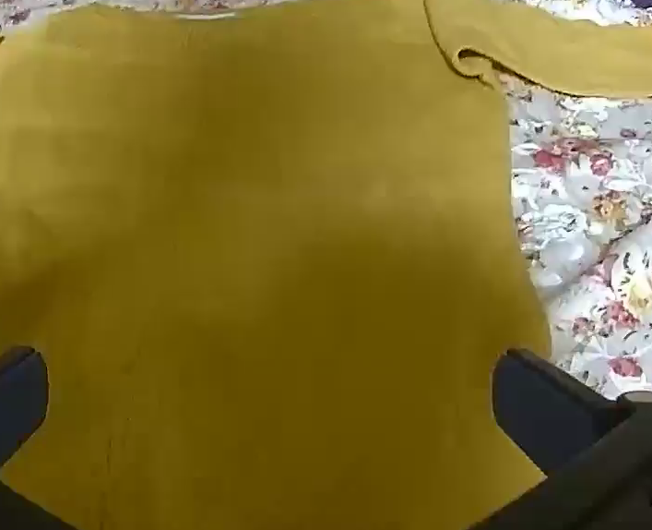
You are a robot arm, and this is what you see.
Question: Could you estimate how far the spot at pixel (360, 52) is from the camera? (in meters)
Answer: Depth: 0.479 meters.

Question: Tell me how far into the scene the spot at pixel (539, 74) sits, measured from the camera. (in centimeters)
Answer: I'd say 45.2 centimeters.

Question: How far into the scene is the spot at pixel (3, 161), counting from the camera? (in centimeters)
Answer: It's roughly 39.2 centimeters from the lens.

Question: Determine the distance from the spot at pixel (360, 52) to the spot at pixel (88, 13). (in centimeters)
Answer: 24.8 centimeters or so.

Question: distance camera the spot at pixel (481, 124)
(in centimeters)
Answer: I'd estimate 40.2 centimeters.

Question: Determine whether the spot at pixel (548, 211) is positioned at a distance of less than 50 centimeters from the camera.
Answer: yep

